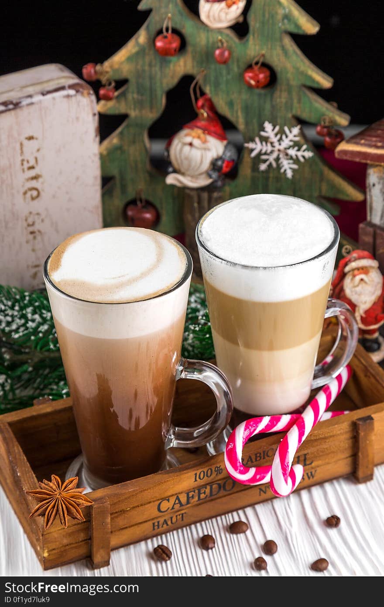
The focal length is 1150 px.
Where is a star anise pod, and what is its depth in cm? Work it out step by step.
Location: (59, 501)
Endpoints: (26, 492), (91, 499)
Size in the image = sqrt((91 - 26)^2 + (499 - 492)^2) = 65 px
Real size: about 3.4 cm
Distance = focal length * real size / size in the image = 1150 * 3.4 / 65 = 60.2 cm
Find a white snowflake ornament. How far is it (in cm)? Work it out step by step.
Location: (279, 149)
Endpoints: (244, 143), (311, 157)
Size in the image = sqrt((311 - 244)^2 + (157 - 143)^2) = 68 px
Real size: about 4.8 cm
Distance = focal length * real size / size in the image = 1150 * 4.8 / 68 = 81.2 cm
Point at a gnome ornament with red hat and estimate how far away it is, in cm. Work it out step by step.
Location: (200, 149)
Endpoints: (193, 187), (209, 97)
Size in the image = sqrt((209 - 193)^2 + (187 - 97)^2) = 91 px
Real size: about 6.4 cm
Distance = focal length * real size / size in the image = 1150 * 6.4 / 91 = 80.9 cm
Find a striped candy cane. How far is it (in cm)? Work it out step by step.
Location: (300, 434)
Endpoints: (273, 492), (347, 365)
Size in the image = sqrt((347 - 273)^2 + (492 - 365)^2) = 147 px
Real size: about 8.1 cm
Distance = focal length * real size / size in the image = 1150 * 8.1 / 147 = 63.4 cm
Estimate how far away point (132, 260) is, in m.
0.604
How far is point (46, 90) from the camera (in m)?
0.766
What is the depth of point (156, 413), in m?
0.634
